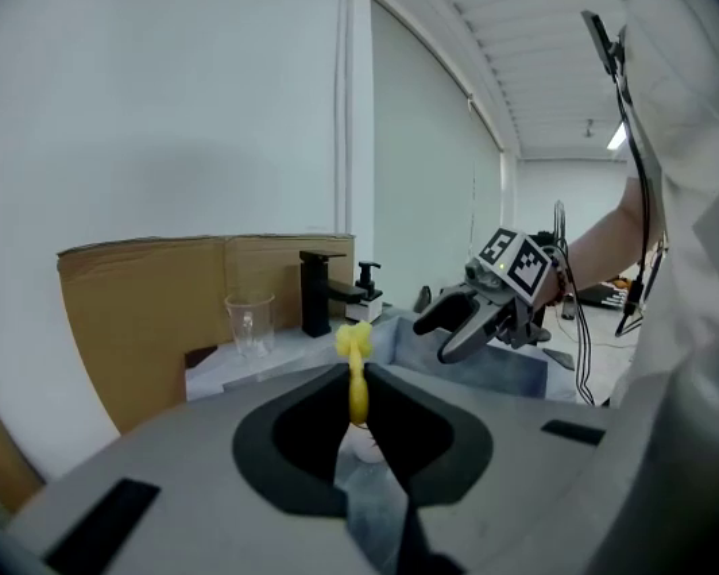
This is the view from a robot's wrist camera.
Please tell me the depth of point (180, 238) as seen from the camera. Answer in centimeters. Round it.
27 centimeters
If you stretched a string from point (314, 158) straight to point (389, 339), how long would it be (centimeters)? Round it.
49 centimeters
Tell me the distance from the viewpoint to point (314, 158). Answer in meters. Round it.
0.44 meters
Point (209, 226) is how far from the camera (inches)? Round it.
12 inches
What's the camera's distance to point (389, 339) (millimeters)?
500 millimeters
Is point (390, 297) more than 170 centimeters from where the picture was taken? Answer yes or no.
no
